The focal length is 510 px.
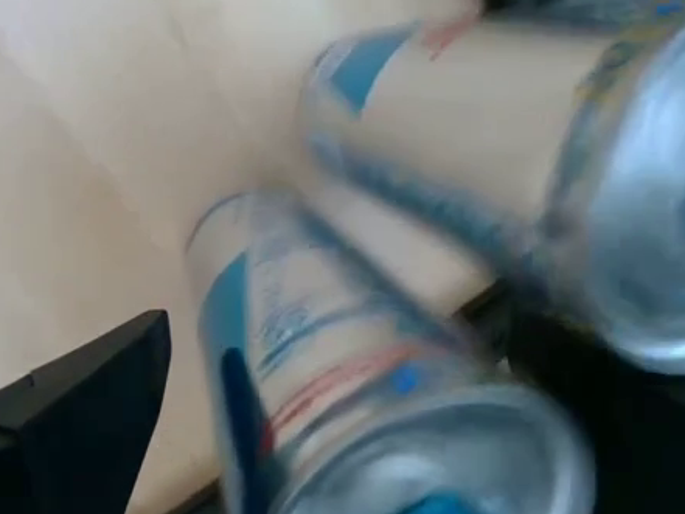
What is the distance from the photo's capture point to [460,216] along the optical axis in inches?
3.76

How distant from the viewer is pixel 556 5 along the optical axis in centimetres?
19.3

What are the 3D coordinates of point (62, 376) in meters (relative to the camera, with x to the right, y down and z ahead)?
(-0.042, 0.018, 0.072)

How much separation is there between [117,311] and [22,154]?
0.07 m

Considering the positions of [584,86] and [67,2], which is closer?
[584,86]

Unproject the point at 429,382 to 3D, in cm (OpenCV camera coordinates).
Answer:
(1.1, 1.6, 6.7)

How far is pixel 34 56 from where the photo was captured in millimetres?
154

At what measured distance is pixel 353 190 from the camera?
20.7cm

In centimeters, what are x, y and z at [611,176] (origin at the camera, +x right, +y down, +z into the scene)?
(3.4, -1.0, 6.9)

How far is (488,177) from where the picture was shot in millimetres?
87

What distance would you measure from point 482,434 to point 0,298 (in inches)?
6.91

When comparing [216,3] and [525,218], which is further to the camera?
[216,3]

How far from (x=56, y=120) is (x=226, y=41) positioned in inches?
2.51

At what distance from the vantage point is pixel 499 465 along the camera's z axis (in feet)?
0.24

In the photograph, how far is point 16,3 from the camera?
0.15 meters

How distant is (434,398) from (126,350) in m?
0.05

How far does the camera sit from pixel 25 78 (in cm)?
15.4

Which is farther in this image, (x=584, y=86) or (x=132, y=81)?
(x=132, y=81)

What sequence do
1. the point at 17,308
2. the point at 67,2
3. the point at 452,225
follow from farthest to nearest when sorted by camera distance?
the point at 17,308
the point at 67,2
the point at 452,225

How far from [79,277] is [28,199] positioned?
0.108ft

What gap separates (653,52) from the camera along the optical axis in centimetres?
6.9

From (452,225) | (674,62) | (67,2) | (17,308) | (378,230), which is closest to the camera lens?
(674,62)

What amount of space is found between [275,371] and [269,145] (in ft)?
0.42
